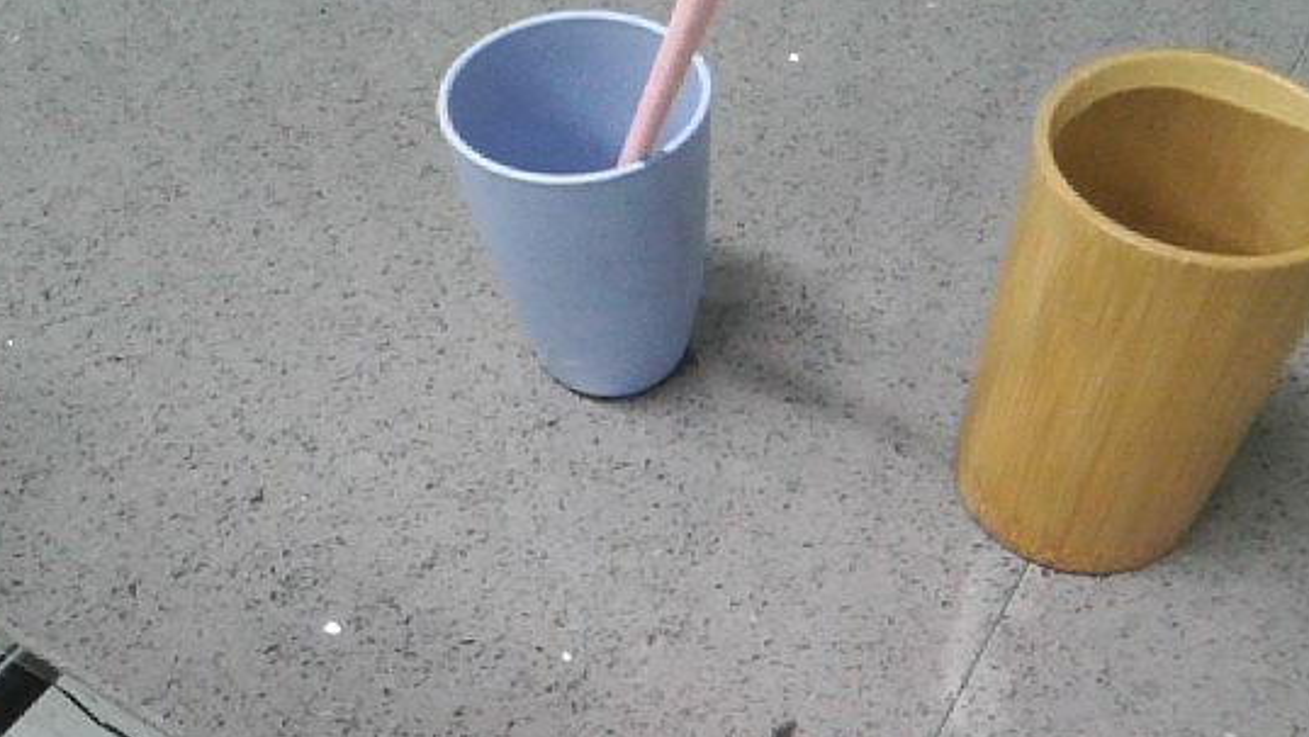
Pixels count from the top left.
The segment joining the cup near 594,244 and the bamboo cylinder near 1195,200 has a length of 17.0 cm.
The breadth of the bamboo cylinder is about 7.7 cm.
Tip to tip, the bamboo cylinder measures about 14.7 cm.
